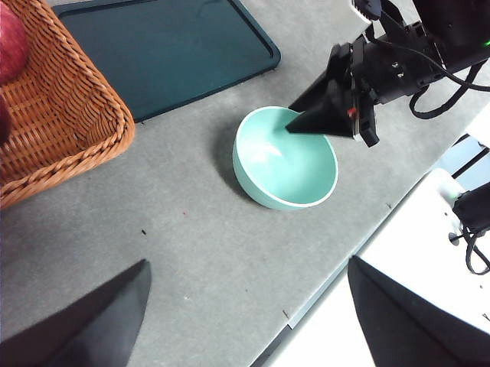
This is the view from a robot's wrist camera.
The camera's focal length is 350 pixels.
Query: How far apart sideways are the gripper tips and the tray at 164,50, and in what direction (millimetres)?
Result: Maybe 106 millimeters to the left.
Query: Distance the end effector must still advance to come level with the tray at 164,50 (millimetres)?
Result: Around 355 millimeters to go.
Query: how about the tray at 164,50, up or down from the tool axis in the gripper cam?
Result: Shift up.
